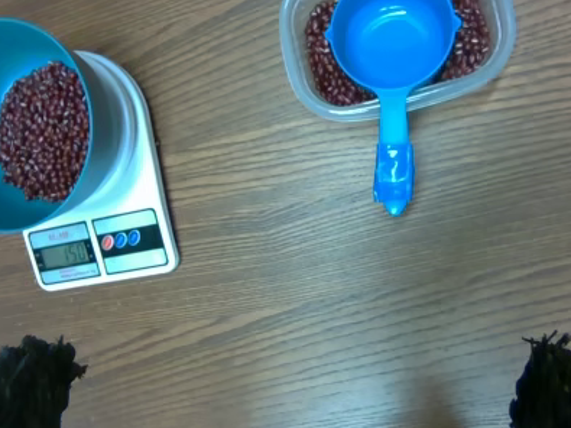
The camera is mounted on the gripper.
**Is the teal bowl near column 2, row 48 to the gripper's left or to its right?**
I'd say left.

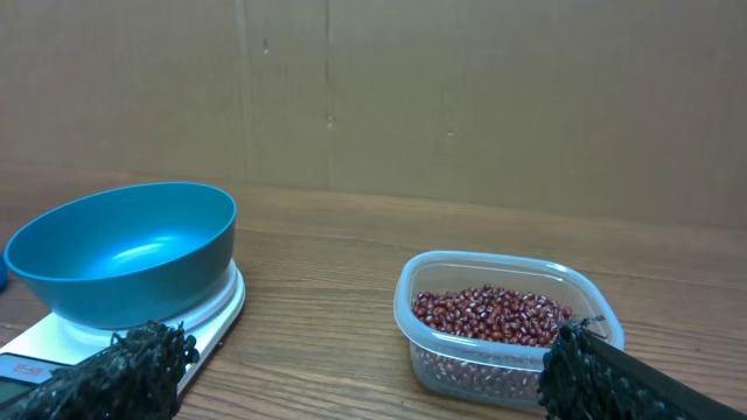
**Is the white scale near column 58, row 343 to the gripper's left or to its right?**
I'd say left.

